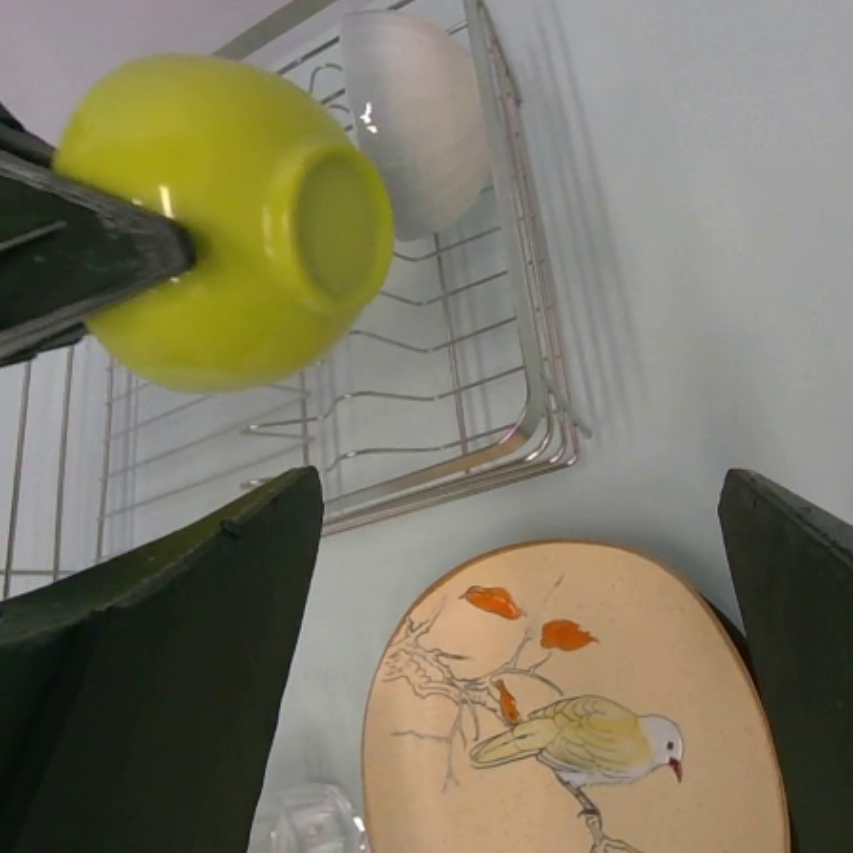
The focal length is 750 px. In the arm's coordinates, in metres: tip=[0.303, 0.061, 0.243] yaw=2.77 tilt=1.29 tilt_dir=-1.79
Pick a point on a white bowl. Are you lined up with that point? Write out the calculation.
White bowl: pixel (413, 88)
Going straight down, the gripper lands at: (760, 595)
Offset right in the image ≈ -0.107 m
Offset up in the image ≈ 0.225 m
Image right, in the arm's axes = (cos(yaw), sin(yaw)) = (cos(2.77), sin(2.77)) = (-0.932, 0.363)
Image up, in the arm's axes = (-sin(yaw), cos(yaw)) = (-0.363, -0.932)
Move = offset right · image right + offset up · image up = -0.107 · (-0.932, 0.363) + 0.225 · (-0.363, -0.932) = (0.018, -0.249) m
Goal = tip + move = (0.303, 0.061) + (0.018, -0.249) = (0.321, -0.188) m
Length of the move = √(0.018² + (-0.249)²) = 0.250 m
Lined up (within 0.02 m)? 0.250 ≥ 0.02, so no
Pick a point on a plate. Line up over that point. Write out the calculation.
Plate: pixel (561, 680)
Going straight down, the gripper lands at: (760, 595)
Offset right in the image ≈ -0.090 m
Offset up in the image ≈ -0.035 m
Image right, in the arm's axes = (cos(yaw), sin(yaw)) = (cos(2.77), sin(2.77)) = (-0.932, 0.363)
Image up, in the arm's axes = (-sin(yaw), cos(yaw)) = (-0.363, -0.932)
Move = offset right · image right + offset up · image up = -0.090 · (-0.932, 0.363) + (-0.035) · (-0.363, -0.932) = (0.097, 0.000) m
Goal = tip + move = (0.303, 0.061) + (0.097, 0.000) = (0.400, 0.061) m
Length of the move = √(0.097² + 0.000²) = 0.097 m
Lined up before moving (within 0.02 m)? 0.097 ≥ 0.02, so no
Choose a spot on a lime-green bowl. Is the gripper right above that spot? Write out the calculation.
Lime-green bowl: pixel (208, 142)
Going straight down, the gripper lands at: (760, 595)
Offset right in the image ≈ -0.086 m
Offset up in the image ≈ 0.103 m
Image right, in the arm's axes = (cos(yaw), sin(yaw)) = (cos(2.77), sin(2.77)) = (-0.932, 0.363)
Image up, in the arm's axes = (-sin(yaw), cos(yaw)) = (-0.363, -0.932)
Move = offset right · image right + offset up · image up = -0.086 · (-0.932, 0.363) + 0.103 · (-0.363, -0.932) = (0.043, -0.127) m
Goal = tip + move = (0.303, 0.061) + (0.043, -0.127) = (0.346, -0.066) m
Length of the move = √(0.043² + (-0.127)²) = 0.134 m
Lined up (within 0.02 m)? 0.134 ≥ 0.02, so no
